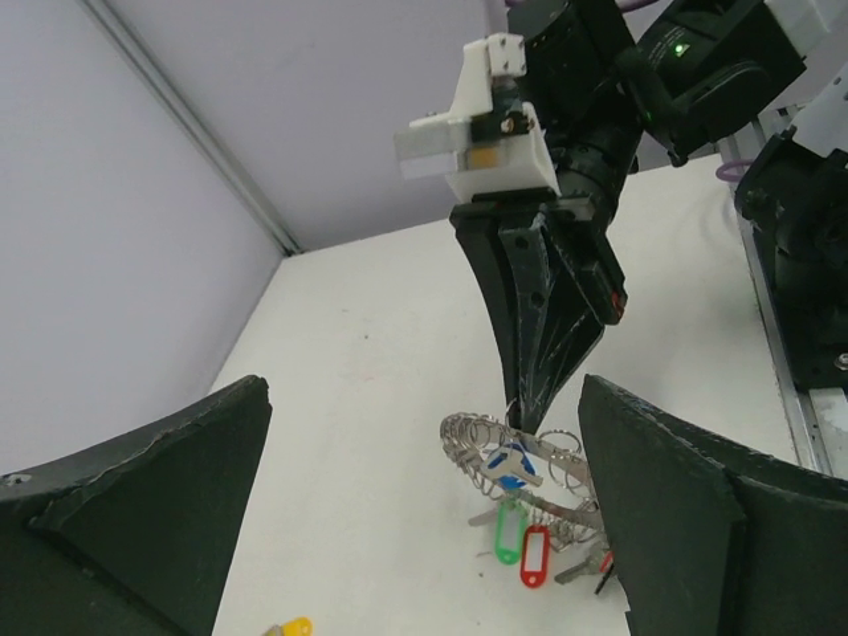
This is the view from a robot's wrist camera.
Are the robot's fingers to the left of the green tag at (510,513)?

Yes

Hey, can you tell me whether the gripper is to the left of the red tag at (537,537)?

Yes

